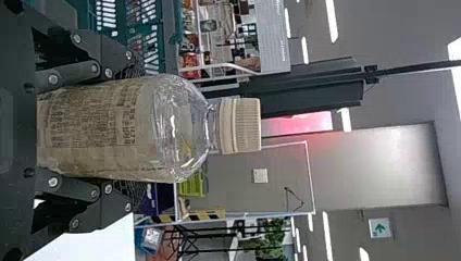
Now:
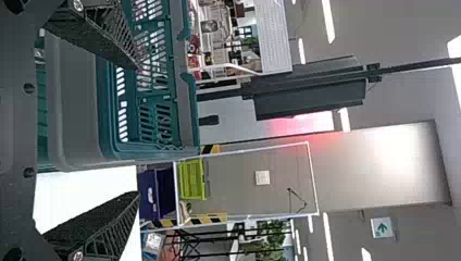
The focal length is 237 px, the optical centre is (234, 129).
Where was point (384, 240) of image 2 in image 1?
[381, 240]
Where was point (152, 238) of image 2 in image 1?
[151, 233]
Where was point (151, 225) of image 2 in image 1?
[150, 221]
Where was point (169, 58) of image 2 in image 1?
[161, 61]
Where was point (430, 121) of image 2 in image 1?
[429, 122]
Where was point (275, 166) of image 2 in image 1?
[274, 165]
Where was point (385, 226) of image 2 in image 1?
[383, 227]
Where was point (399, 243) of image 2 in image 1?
[397, 243]
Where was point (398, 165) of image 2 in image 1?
[396, 166]
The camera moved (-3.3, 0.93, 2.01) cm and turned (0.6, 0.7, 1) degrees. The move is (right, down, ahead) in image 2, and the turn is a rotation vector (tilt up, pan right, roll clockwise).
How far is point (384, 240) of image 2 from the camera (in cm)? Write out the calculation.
Same point in image 1: (381, 240)
Lens distortion: small
Without the rotation = (381, 240) rotated by (-0.6, -0.7, -1) degrees = (380, 240)
Parallax in x = 380 - 384 = -4 px, too small to triangulate
Depth by eye ≈ 289.9 cm
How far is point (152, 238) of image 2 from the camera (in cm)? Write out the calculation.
Same point in image 1: (151, 233)
Lens distortion: small
Without the rotation = (151, 233) rotated by (-0.6, -0.7, -1) degrees = (149, 238)
Parallax in x = 149 - 152 = -3 px, too small to triangulate
Depth by eye ≈ 207.3 cm
